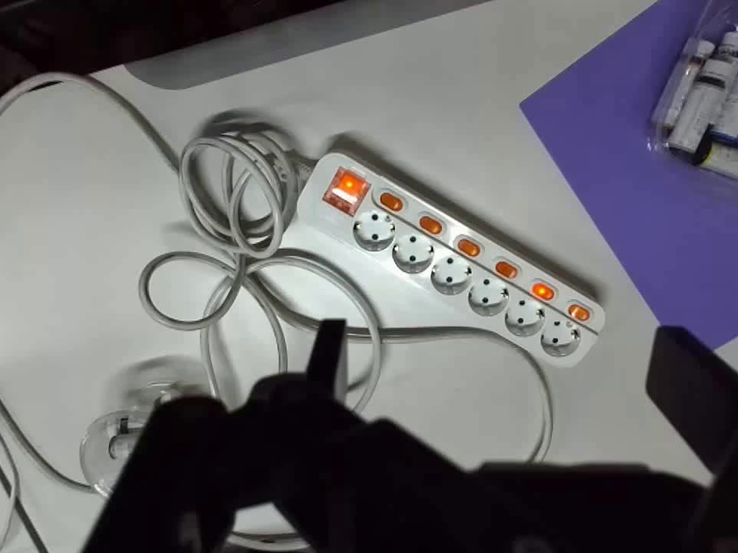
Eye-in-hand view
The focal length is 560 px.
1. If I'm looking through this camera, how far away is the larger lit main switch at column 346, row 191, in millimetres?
About 514mm.
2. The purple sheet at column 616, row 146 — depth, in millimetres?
About 521mm.
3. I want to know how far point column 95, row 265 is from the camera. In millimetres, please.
About 588mm.
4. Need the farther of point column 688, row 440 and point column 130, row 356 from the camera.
Point column 130, row 356.
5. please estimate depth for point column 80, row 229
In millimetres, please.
About 577mm.
